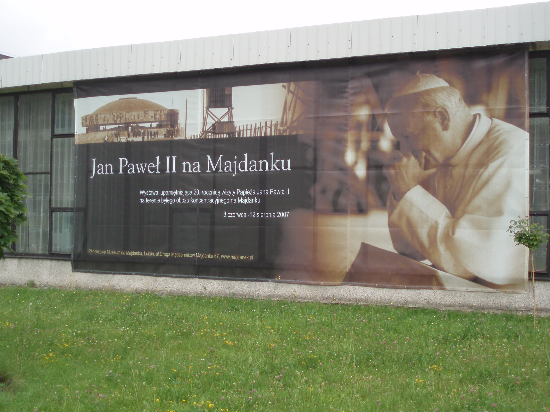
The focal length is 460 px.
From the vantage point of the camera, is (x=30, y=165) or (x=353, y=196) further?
(x=30, y=165)

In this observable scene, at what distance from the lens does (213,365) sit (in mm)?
5551

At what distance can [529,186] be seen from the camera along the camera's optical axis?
805 centimetres

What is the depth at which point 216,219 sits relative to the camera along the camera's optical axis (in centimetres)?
959

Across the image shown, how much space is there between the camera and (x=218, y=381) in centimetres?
519

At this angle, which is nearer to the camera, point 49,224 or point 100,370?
point 100,370

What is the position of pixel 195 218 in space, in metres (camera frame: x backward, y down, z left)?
(-9.73, 0.27, 1.70)

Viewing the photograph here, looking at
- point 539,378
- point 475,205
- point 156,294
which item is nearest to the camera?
point 539,378

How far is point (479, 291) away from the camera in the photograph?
8.04m

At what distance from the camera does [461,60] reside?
8258 millimetres

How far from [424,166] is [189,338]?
16.7 ft

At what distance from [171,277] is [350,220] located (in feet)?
13.4

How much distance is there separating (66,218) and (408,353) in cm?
862

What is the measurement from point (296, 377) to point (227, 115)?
5.93m

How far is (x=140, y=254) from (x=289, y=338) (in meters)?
4.75

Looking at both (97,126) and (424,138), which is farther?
(97,126)

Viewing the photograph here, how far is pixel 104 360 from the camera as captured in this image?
19.1 feet

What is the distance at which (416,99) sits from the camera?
8461 millimetres

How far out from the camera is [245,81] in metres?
9.46

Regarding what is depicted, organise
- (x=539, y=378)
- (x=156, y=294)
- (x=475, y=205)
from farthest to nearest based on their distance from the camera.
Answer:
1. (x=156, y=294)
2. (x=475, y=205)
3. (x=539, y=378)

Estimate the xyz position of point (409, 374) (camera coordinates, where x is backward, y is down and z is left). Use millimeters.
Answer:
(-5398, 1996, -1591)

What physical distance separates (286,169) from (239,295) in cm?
275

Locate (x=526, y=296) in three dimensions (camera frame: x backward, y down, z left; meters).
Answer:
(-7.93, 1.57, -4.37)
